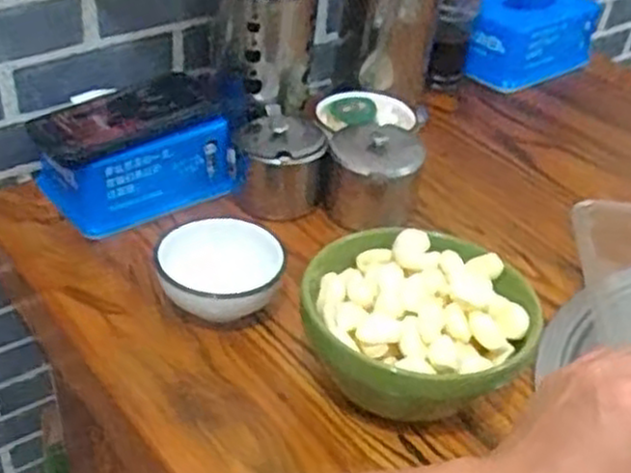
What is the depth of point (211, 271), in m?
0.562
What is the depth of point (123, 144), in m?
0.641
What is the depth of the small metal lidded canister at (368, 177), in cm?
67.9
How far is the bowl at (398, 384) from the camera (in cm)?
51.6
